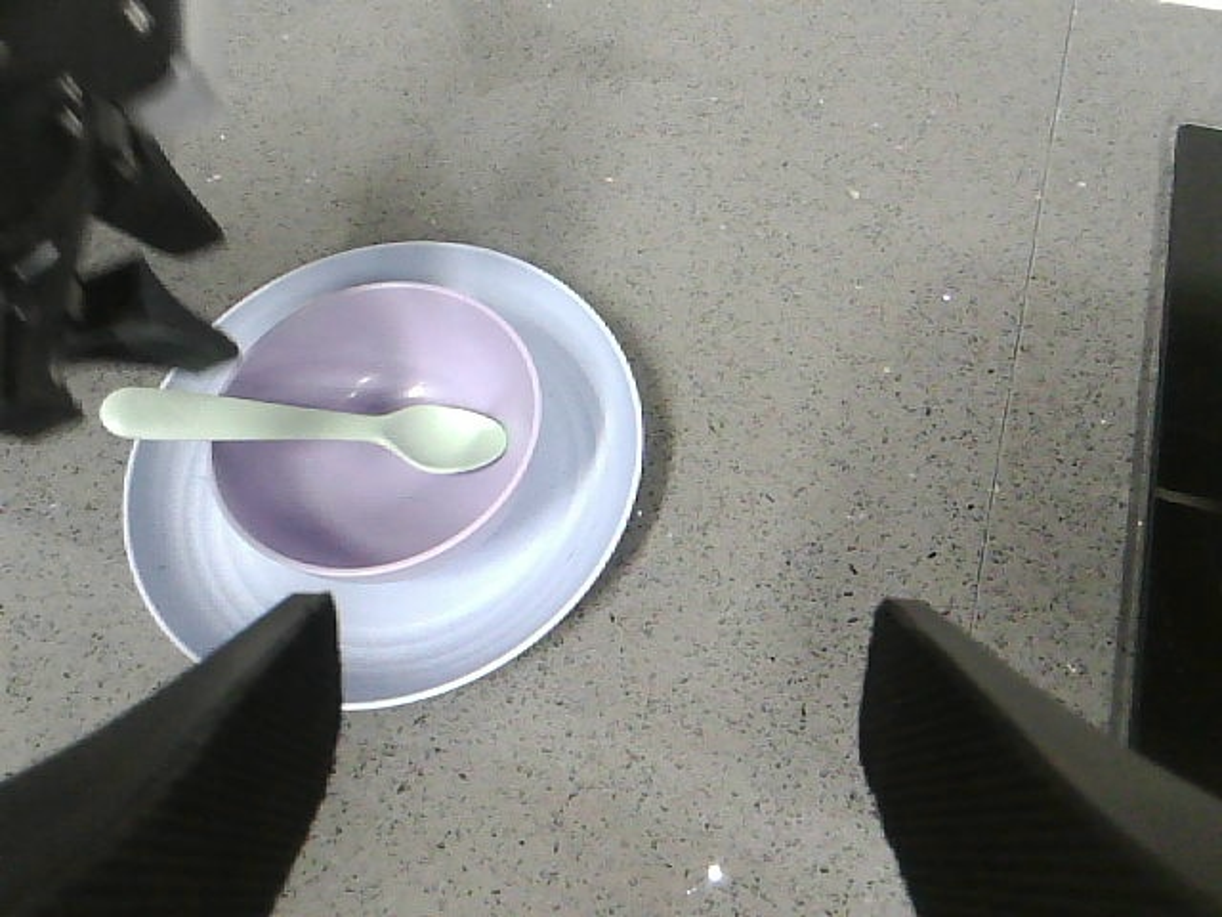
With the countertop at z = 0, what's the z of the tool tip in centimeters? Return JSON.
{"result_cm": 25.3}
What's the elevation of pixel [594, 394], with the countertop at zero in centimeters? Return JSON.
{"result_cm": 1.9}
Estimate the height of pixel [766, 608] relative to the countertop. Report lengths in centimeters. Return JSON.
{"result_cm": 0.0}
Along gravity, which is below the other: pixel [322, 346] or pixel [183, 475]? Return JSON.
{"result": "pixel [183, 475]"}
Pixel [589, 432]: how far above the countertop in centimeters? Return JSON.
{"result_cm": 1.6}
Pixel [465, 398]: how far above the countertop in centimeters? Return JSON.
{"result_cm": 1.7}
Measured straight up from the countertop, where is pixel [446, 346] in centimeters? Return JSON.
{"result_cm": 3.5}
